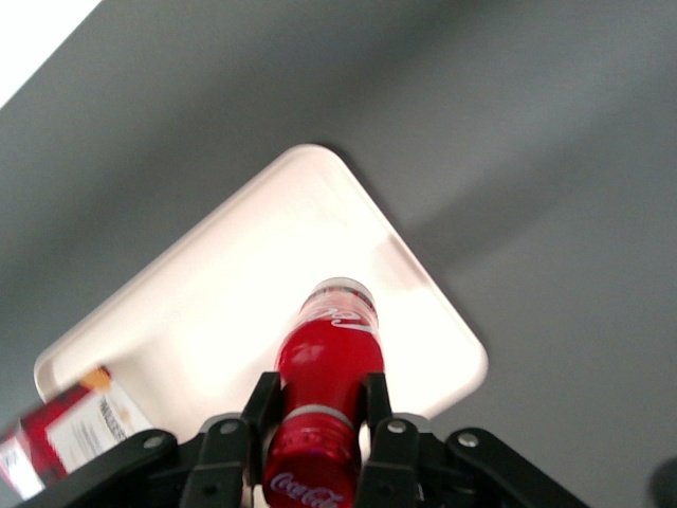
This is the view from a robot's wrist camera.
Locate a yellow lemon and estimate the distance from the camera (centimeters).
yellow lemon not found

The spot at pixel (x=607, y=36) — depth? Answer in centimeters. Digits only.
31.5

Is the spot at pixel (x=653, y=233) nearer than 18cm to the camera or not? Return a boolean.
false

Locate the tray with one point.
(x=233, y=296)

